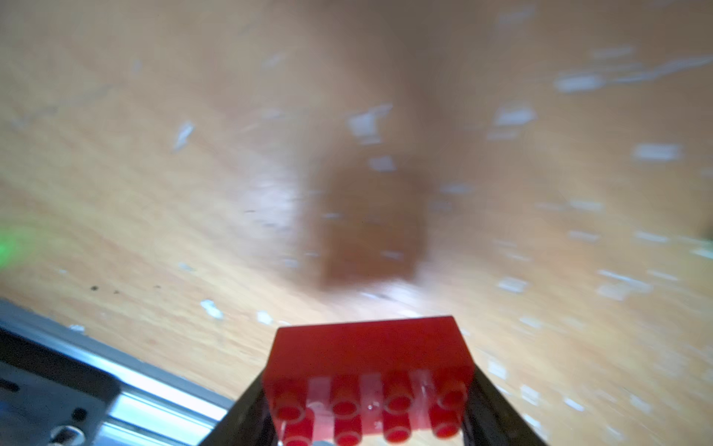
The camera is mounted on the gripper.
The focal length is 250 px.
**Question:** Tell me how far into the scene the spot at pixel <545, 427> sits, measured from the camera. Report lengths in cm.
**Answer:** around 18.0 cm

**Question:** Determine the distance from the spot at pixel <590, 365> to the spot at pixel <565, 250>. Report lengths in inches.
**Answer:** around 3.5 in

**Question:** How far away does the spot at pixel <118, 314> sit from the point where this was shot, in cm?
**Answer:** around 12.6 cm

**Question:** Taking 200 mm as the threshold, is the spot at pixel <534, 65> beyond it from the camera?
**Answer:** nope

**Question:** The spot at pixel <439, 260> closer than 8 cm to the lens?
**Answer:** nope

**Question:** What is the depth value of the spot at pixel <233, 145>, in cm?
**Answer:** around 9.7 cm

